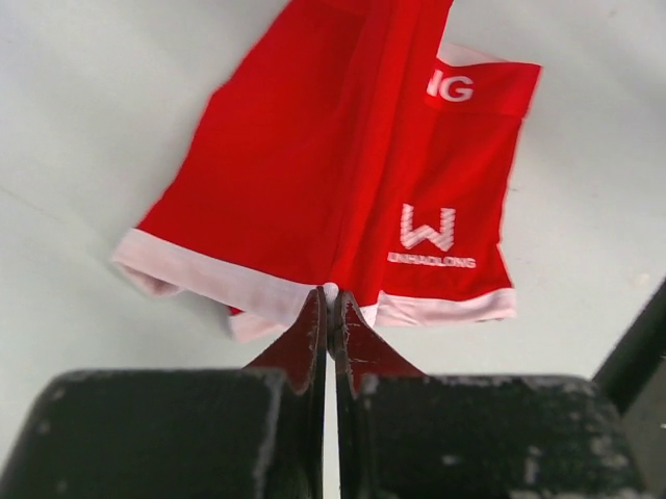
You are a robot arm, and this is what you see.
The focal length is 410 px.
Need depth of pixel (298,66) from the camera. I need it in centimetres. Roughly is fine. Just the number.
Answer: 27
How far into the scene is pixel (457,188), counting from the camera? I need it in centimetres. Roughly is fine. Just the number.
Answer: 28
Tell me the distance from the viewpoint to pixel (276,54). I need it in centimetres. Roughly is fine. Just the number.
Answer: 27
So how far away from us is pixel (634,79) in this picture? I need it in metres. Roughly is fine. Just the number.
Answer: 0.31
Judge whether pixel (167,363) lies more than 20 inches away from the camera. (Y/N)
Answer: N
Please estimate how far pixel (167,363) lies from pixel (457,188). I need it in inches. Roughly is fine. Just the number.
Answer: 9
